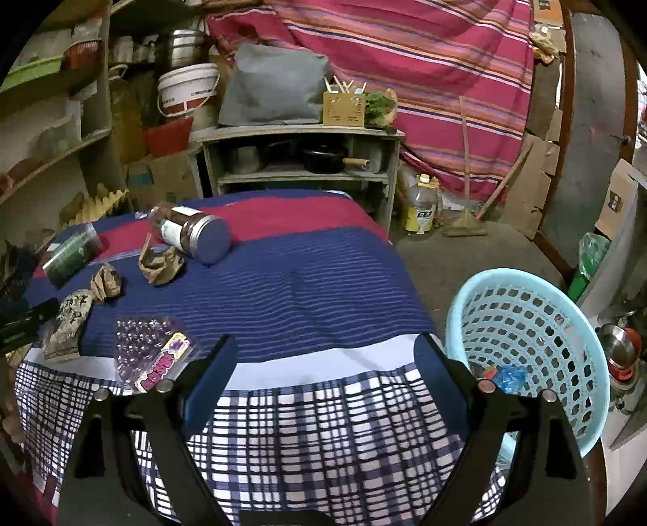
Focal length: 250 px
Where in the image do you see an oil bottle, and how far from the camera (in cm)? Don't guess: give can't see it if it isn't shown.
(423, 202), 113 cm
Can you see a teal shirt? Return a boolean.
false
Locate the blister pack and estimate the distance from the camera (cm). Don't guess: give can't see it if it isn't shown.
(156, 352), 18 cm
